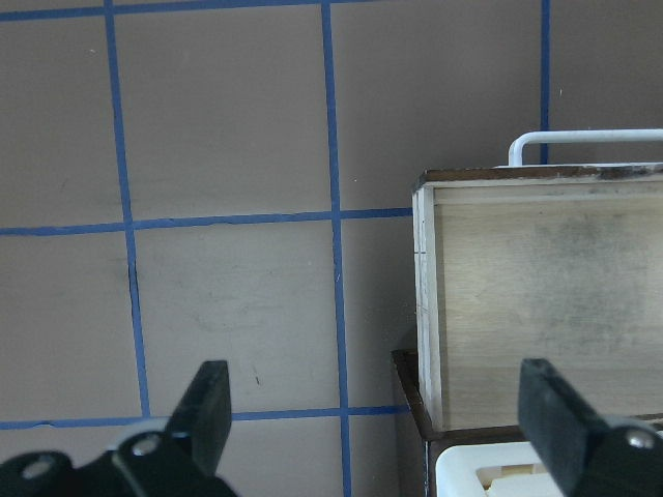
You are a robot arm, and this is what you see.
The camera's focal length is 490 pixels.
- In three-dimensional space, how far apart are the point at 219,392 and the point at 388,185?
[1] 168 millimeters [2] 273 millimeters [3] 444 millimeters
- [3] 444 millimeters
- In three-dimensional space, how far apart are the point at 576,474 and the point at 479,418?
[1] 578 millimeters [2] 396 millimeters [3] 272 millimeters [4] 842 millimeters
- [2] 396 millimeters
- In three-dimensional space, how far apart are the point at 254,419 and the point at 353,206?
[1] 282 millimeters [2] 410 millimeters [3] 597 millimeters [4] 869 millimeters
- [1] 282 millimeters
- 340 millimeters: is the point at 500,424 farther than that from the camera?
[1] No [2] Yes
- [2] Yes
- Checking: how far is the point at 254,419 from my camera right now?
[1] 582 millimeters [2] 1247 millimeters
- [1] 582 millimeters
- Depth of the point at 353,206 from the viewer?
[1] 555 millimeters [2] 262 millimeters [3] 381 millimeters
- [1] 555 millimeters
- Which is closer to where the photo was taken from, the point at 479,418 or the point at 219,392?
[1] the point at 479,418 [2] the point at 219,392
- [2] the point at 219,392
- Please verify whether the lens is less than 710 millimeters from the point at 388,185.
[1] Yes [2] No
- [1] Yes
